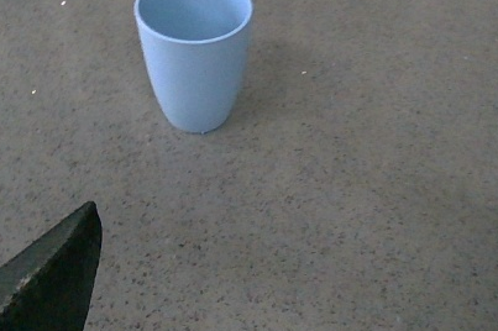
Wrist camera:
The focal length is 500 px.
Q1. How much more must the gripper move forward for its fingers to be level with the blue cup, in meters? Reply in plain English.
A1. The blue cup: 0.285 metres.

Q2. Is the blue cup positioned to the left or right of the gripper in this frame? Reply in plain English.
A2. Going by the photo, left.

